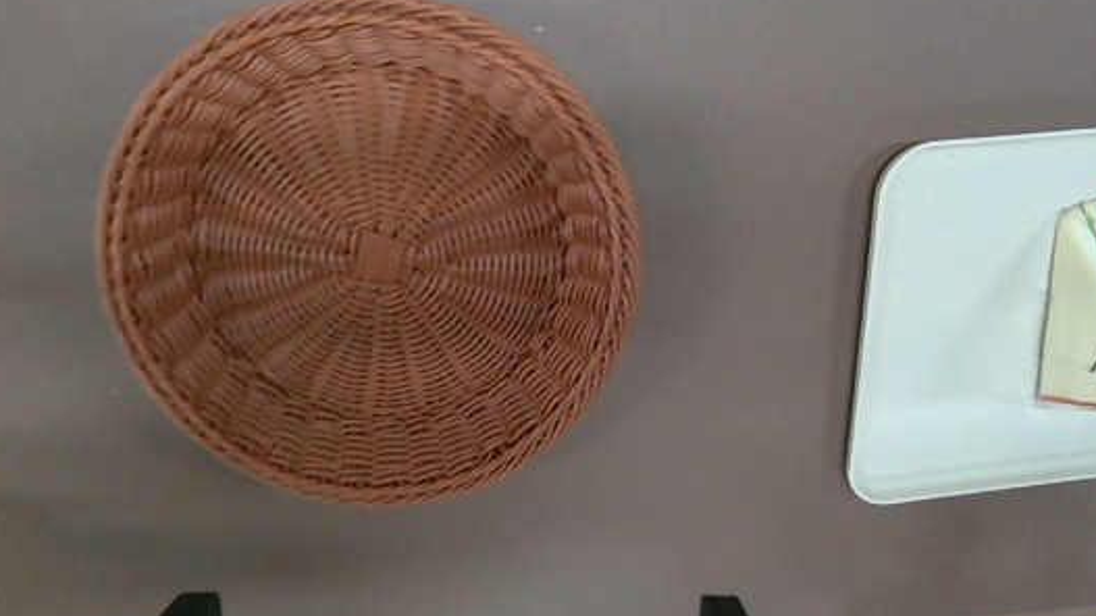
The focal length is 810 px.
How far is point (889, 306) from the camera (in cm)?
54.6
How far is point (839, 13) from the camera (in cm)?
47.1
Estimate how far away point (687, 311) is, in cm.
53.2
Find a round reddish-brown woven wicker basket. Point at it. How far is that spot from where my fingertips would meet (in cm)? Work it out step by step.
Where the fingertips would meet: at (467, 606), depth ~ 16.3 cm
Round reddish-brown woven wicker basket: at (367, 223), depth ~ 47.1 cm
Ahead = object depth - fingertip depth = 47.1 - 16.3 = 30.8 cm
Right of the fingertips ~ -8.2 cm
Down from the fingertips ~ -12.5 cm
Distance = sqrt(ahead**2 + right**2 + down**2) = sqrt(30.8**2 + (-8.2)**2 + (-12.5)**2) = 34.2 cm
